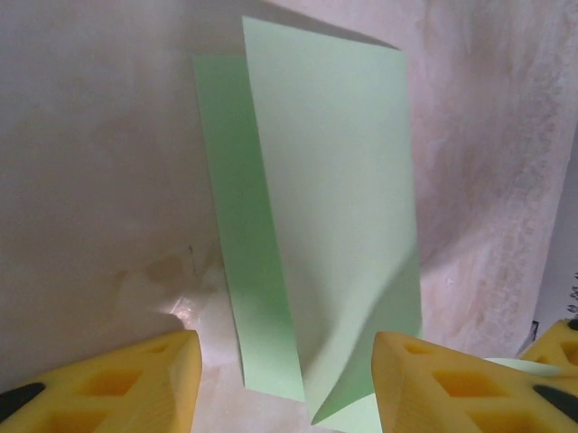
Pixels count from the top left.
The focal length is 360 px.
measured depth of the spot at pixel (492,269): 318 millimetres
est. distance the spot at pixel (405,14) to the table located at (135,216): 129 millimetres
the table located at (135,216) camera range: 78 millimetres
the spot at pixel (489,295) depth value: 329 millimetres
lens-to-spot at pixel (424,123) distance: 168 millimetres
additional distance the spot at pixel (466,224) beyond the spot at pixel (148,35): 168 millimetres
